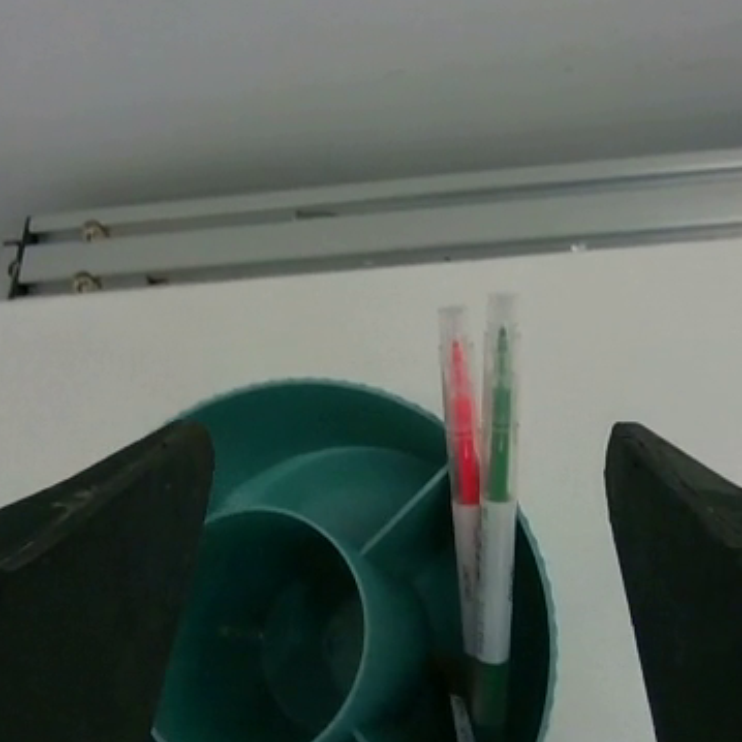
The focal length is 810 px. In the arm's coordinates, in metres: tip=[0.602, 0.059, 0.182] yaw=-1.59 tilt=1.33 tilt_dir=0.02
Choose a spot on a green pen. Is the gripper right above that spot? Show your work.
Green pen: pixel (497, 540)
Where the gripper would land: (455, 528)
Gap right in the picture ≈ 0.011 m
Gap up in the picture ≈ -0.004 m
Picture right, in the arm's axes = (cos(yaw), sin(yaw)) = (cos(-1.59), sin(-1.59)) = (-0.019, -1.000)
Picture up, in the arm's axes = (-sin(yaw), cos(yaw)) = (1.000, -0.019)
Move = gap right · picture right + gap up · picture up = 0.011 · (-0.019, -1.000) + (-0.004) · (1.000, -0.019) = (-0.004, -0.011) m
Goal = tip + move = (0.602, 0.059) + (-0.004, -0.011) = (0.598, 0.048) m
Length of the move = √((-0.004)² + (-0.011)²) = 0.012 m
Lined up (within 0.02 m)? 0.012 < 0.02, so yes
